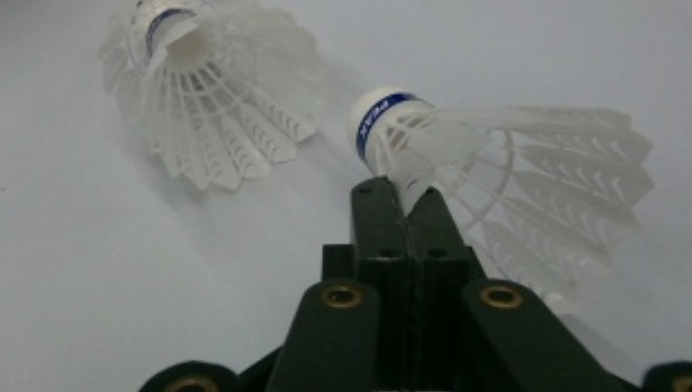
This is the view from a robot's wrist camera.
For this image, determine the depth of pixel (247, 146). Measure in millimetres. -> Pixel (247, 146) lies at roughly 182mm from the camera.
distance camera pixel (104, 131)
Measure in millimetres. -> Pixel (104, 131) is at a depth of 197mm.
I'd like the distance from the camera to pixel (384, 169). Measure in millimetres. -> Seen from the camera, pixel (384, 169) lies at a depth of 120mm.
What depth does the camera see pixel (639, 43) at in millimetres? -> As far as I can tell, pixel (639, 43) is 203mm from the camera.
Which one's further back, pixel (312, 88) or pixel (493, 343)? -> Comparing how far pixel (312, 88) and pixel (493, 343) are from the camera, the farther is pixel (312, 88).
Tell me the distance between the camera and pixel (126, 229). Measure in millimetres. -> Along the camera's viewing axis, pixel (126, 229) is 170mm out.
